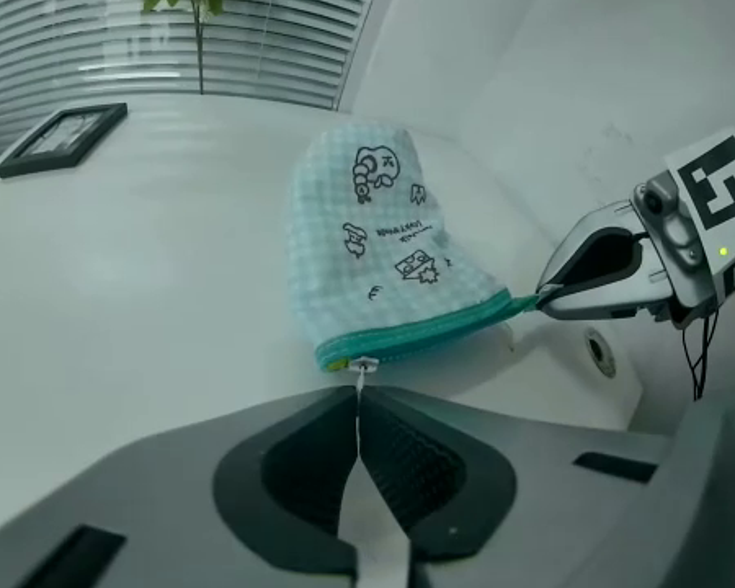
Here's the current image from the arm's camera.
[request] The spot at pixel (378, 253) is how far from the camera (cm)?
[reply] About 17.5 centimetres
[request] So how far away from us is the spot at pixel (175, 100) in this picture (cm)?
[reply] About 30.2 centimetres
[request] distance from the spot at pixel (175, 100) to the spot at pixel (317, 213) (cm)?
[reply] About 46.0 centimetres
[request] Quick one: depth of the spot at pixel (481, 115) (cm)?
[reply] About 48.5 centimetres
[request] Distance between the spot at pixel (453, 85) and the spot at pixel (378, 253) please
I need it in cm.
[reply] About 55.4 centimetres
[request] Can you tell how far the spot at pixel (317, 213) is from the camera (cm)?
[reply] About 16.4 centimetres
